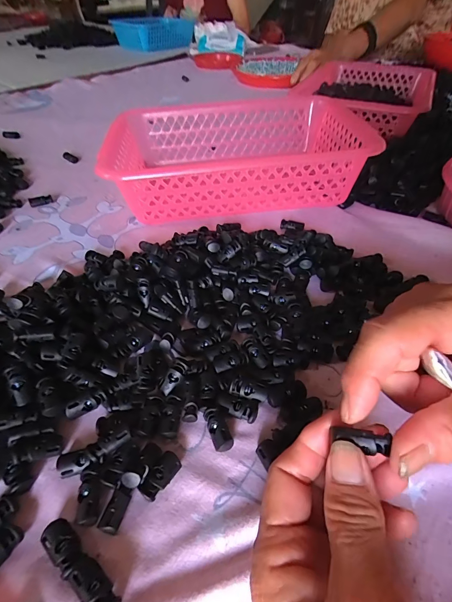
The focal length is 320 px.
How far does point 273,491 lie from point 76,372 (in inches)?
5.93

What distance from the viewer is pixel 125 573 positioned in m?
0.17

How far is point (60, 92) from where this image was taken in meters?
0.74

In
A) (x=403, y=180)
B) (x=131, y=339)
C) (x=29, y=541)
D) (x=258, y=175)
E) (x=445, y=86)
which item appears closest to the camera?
(x=29, y=541)

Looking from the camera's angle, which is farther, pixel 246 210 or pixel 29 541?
pixel 246 210

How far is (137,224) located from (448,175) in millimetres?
364

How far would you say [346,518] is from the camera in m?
0.13

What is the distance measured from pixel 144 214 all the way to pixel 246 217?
0.12m

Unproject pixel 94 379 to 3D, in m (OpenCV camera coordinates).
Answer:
(-0.094, 0.056, 0.231)

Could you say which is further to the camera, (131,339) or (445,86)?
(445,86)

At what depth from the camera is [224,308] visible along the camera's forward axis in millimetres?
286

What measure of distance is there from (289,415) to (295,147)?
41.5 cm

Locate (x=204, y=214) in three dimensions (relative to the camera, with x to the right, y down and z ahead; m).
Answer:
(-0.025, -0.101, 0.379)

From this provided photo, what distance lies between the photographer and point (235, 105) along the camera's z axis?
1.485ft

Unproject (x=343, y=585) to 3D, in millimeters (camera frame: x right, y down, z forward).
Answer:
(41, 101, 115)

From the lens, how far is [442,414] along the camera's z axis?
144 mm

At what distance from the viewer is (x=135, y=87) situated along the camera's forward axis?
80.1 centimetres

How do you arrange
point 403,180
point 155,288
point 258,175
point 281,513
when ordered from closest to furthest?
1. point 281,513
2. point 155,288
3. point 258,175
4. point 403,180

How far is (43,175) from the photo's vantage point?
18.34 inches

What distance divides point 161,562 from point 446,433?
155mm

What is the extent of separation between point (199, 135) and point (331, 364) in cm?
38.5

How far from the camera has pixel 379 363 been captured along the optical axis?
5.73 inches

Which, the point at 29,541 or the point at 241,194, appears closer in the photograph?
the point at 29,541
